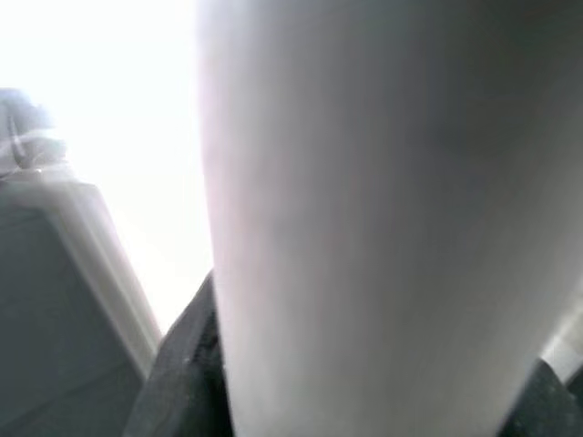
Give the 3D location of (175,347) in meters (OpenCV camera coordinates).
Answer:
(-0.021, 0.025, 0.069)

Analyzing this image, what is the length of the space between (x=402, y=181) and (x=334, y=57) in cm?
2.0

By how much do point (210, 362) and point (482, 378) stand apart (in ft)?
0.15

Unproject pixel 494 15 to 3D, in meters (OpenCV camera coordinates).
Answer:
(0.026, -0.025, 0.048)

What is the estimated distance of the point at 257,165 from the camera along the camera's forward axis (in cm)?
6.2

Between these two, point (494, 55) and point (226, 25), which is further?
point (226, 25)

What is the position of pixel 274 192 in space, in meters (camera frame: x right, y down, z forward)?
(-0.003, -0.003, 0.062)

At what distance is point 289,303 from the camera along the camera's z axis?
0.06m

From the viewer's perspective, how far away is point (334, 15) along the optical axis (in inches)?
2.06

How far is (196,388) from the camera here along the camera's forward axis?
0.204 ft

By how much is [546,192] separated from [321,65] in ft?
0.13

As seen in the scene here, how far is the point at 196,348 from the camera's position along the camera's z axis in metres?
0.07

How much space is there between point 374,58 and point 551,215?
3.7 cm

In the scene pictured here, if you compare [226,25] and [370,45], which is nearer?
[370,45]

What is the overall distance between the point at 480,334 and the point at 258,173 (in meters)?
0.04

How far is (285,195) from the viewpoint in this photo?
0.06 meters

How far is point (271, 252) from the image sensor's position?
63mm

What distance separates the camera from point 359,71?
0.05 metres

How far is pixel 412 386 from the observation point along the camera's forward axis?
0.06 meters

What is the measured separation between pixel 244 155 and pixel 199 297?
0.112ft
